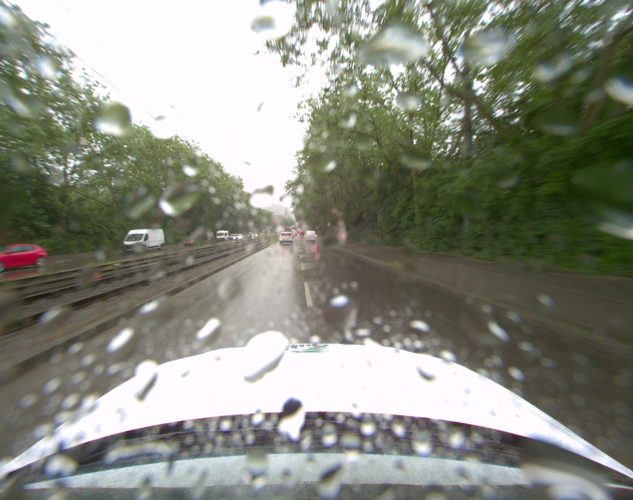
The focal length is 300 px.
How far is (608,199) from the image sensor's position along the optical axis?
9466 mm

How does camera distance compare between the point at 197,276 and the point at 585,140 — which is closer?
the point at 585,140

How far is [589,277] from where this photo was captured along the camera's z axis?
8.04 metres

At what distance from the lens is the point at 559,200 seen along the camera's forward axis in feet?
32.2

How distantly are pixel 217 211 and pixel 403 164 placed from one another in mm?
60701

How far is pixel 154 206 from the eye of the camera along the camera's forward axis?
141 ft

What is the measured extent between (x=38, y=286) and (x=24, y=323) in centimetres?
496

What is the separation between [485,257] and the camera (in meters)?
12.7

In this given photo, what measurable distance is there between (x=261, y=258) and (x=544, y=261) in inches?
530

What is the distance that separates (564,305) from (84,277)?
1348 cm

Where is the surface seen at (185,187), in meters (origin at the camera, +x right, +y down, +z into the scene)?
(-21.86, -10.29, 47.43)

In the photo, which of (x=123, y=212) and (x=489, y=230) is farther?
(x=123, y=212)

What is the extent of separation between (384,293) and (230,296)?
3.80 meters

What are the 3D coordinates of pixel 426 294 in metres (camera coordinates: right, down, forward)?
(2.65, 1.05, 7.42)

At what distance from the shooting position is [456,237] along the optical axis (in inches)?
627

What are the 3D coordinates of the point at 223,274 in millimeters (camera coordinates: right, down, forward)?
(-3561, 902, 11155)

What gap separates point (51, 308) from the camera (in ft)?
19.7

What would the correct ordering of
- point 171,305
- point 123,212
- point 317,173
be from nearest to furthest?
point 171,305 < point 317,173 < point 123,212

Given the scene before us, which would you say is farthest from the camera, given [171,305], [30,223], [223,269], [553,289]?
[30,223]

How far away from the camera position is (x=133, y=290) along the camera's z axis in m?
7.73

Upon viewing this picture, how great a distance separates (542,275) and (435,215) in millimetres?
9253

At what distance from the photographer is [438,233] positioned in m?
17.5

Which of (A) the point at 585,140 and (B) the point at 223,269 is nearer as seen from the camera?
(A) the point at 585,140
